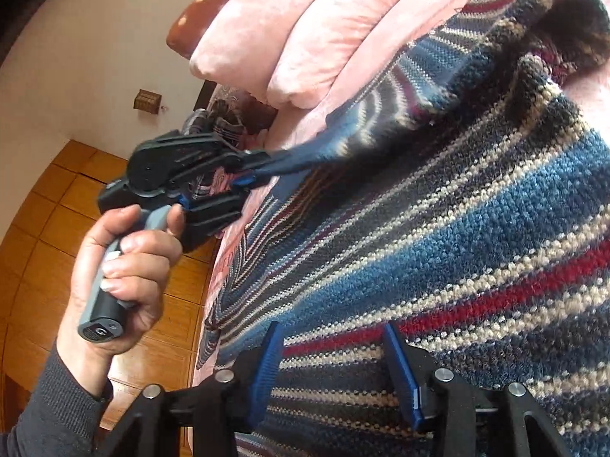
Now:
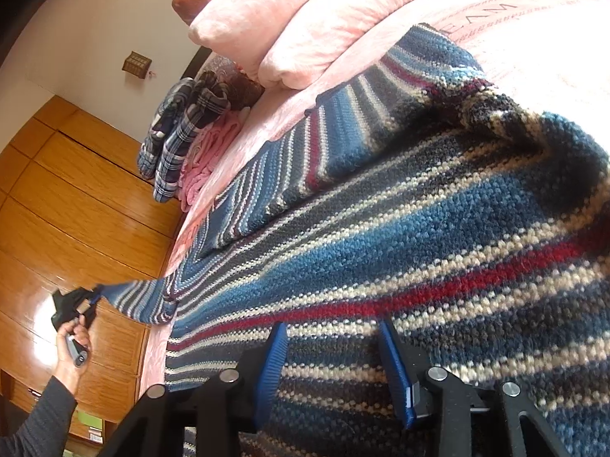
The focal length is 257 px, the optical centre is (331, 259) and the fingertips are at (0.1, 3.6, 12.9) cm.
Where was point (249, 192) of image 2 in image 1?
[276, 220]
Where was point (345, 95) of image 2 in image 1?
[354, 111]
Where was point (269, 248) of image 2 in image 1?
[300, 278]
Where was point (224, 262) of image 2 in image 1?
[260, 292]
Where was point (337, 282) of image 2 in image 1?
[359, 310]
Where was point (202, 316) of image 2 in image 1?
[244, 345]
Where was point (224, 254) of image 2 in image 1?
[259, 284]
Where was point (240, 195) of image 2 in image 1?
[269, 223]
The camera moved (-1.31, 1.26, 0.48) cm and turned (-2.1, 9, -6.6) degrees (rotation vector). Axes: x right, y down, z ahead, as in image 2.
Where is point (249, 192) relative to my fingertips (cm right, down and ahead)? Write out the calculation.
Same point in image 1: (276, 220)
Lens distortion: too large to triangulate
Depth by eye ≈ 30.7 cm
Right of the camera ≈ -10.5 cm
Down from the camera ≈ -8.6 cm
From the fingertips = (right, down, depth) − fingertips = (-10.5, -8.6, 30.7) − (0.1, 3.6, 12.9) = (-10.6, -12.2, 17.8) cm
Between the fingers? no
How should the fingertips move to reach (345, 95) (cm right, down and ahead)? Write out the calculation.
Same point in image 1: (354, 111)
Lens distortion: too large to triangulate
Depth by eye ≈ 23.2 cm
Right of the camera ≈ 1.5 cm
Down from the camera ≈ -17.5 cm
From the fingertips = (right, down, depth) − fingertips = (1.5, -17.5, 23.2) − (0.1, 3.6, 12.9) = (1.4, -21.1, 10.3) cm
Between the fingers? no
